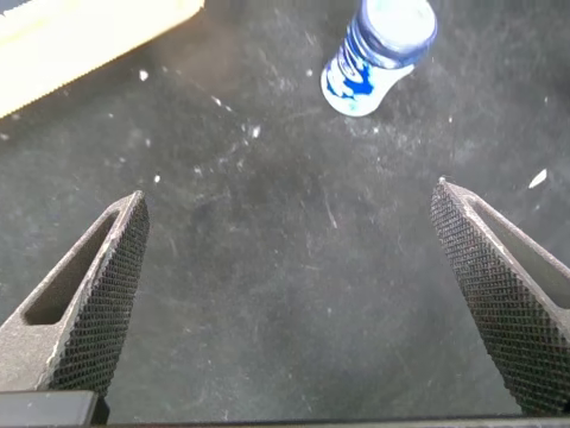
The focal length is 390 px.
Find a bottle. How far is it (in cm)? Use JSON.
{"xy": [393, 24], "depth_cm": 22.3}
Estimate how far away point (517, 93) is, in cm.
32.7
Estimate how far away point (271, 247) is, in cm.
26.5
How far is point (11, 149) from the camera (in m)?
0.254
